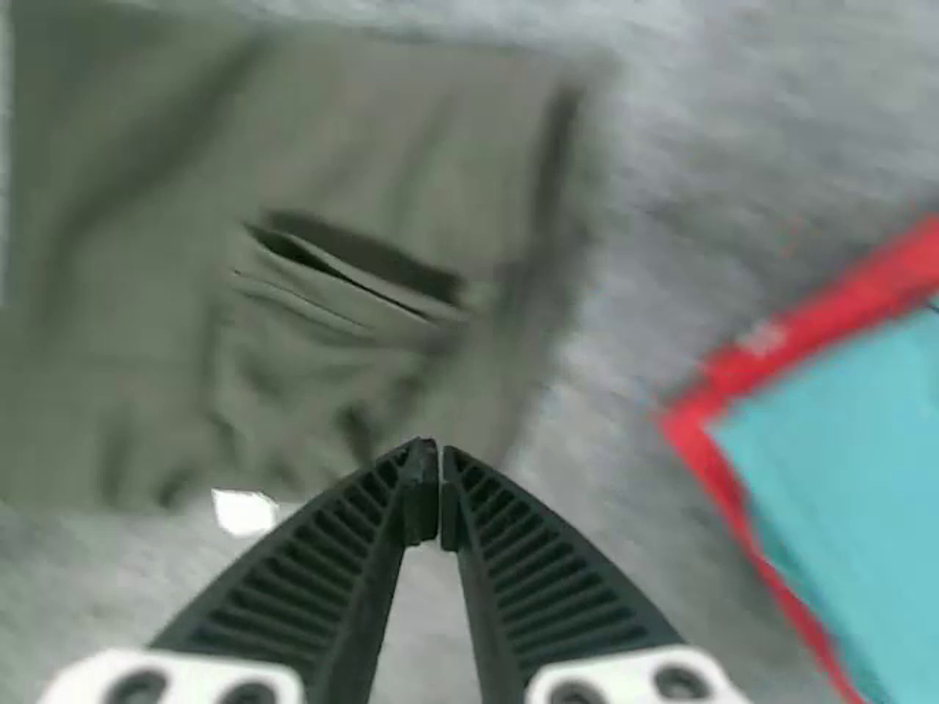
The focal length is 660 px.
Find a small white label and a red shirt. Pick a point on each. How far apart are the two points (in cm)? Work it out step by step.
Small white label: at (242, 509), depth: about 23.5 cm
Red shirt: at (763, 354), depth: about 20.5 cm
Difference across the image: about 18.0 cm
Depth difference = 23.5 - 20.5 = 3.0 cm
Straight-line distance = sqrt(difference across the image^2 + depth difference^2) = sqrt(18.0^2 + 3.0^2) = 18.2 cm
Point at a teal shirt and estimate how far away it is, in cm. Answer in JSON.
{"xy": [838, 497], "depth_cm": 18.2}
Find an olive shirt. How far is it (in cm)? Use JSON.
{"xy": [220, 292], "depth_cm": 21.8}
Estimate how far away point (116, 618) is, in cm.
23.7
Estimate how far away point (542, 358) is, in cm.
23.2
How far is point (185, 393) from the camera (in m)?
0.22
